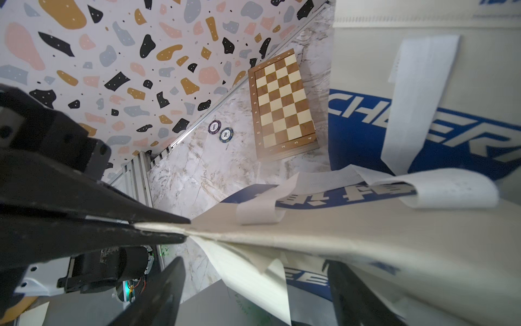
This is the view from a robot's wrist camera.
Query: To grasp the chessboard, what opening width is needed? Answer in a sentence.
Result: I'd say 11.9 cm.
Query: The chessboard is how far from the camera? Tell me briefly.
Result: Roughly 38.4 cm.
